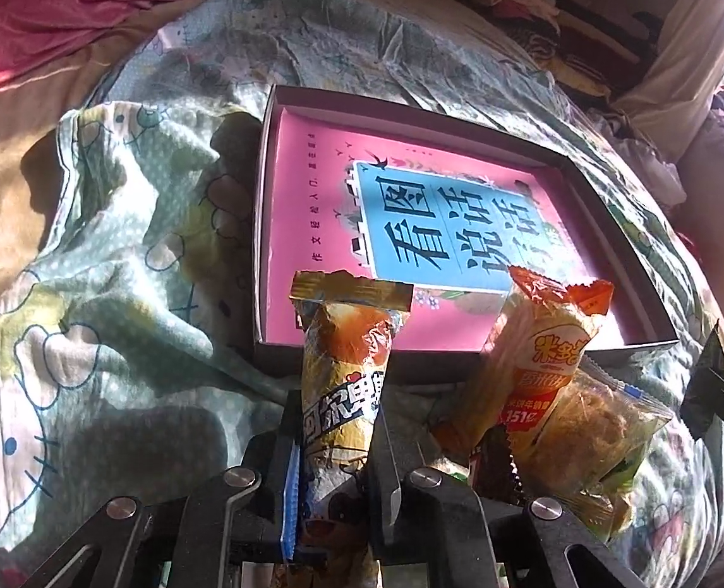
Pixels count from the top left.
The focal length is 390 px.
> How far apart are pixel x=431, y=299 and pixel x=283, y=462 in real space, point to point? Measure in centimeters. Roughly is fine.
About 15 centimeters apart.
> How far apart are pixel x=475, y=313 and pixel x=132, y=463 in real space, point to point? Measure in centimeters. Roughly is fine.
About 19 centimeters apart.
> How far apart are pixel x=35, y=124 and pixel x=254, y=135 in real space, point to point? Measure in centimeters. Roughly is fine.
About 21 centimeters apart.
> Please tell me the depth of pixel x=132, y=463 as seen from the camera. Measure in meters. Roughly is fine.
Pixel x=132, y=463 sits about 0.12 meters away.
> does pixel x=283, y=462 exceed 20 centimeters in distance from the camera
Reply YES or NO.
NO
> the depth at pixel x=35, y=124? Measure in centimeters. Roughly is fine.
Maybe 22 centimeters.
